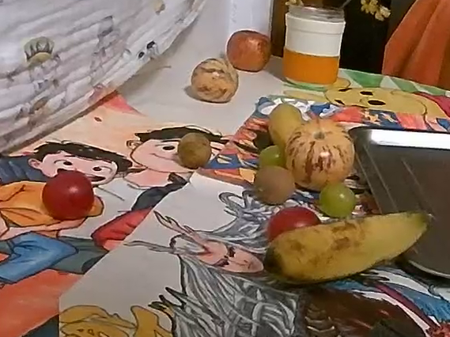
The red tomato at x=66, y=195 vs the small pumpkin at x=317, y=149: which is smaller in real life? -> red tomato
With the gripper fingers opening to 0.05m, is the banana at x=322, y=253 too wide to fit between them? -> No.
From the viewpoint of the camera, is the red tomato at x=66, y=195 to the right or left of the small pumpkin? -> left
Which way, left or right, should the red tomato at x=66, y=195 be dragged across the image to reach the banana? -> right
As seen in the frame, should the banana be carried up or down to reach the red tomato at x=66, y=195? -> up
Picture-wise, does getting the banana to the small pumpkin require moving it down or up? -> up
